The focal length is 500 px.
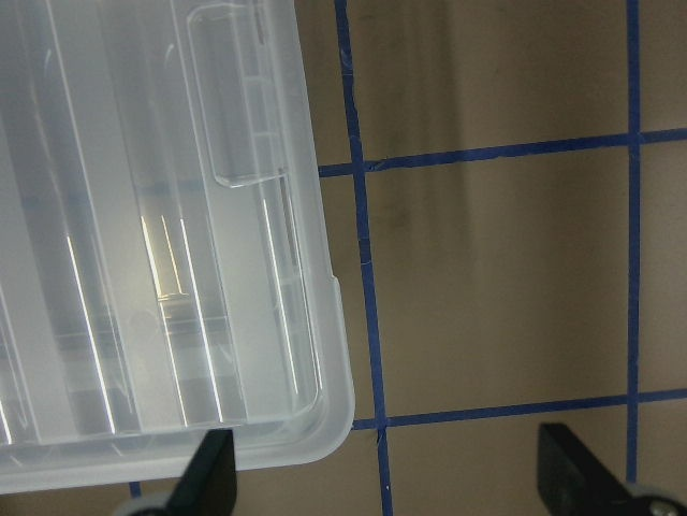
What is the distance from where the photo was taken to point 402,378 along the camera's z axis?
464 mm

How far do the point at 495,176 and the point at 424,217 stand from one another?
0.229 ft

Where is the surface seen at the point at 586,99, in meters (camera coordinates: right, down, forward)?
(0.203, -0.133, 0.420)

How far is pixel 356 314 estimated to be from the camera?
17.82 inches

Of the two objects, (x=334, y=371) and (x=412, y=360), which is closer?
(x=334, y=371)

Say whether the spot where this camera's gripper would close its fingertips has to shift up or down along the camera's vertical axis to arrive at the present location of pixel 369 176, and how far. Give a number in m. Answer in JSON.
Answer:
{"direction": "up", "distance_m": 0.128}

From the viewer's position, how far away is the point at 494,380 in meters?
0.465

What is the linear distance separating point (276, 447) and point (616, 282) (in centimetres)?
33.1

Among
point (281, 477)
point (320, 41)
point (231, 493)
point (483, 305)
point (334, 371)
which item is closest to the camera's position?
point (231, 493)

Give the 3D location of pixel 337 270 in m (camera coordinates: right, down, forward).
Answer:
(-0.007, 0.011, 0.445)

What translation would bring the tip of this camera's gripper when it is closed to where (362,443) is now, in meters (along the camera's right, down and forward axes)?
(0.004, 0.119, 0.316)

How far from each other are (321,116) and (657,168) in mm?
293

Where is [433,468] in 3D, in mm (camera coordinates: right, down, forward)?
(84, 202, 481)

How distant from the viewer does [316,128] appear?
1.389ft

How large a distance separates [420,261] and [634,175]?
19.9 centimetres

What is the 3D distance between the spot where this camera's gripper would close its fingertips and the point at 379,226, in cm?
29.2

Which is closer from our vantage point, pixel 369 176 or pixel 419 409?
pixel 369 176

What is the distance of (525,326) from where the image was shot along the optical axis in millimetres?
455

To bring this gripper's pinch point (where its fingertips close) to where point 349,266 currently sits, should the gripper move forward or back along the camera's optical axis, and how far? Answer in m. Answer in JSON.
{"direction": "forward", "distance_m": 0.284}

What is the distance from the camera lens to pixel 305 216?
274 millimetres

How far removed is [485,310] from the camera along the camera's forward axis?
1.484ft

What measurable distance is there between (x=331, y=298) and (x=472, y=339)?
0.222 m

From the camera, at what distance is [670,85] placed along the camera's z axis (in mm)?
417

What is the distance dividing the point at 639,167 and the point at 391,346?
0.266 m

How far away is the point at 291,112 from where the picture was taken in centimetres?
25.8

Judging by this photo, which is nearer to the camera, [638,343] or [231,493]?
[231,493]

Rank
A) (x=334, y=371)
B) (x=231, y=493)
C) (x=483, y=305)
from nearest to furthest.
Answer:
(x=231, y=493) → (x=334, y=371) → (x=483, y=305)
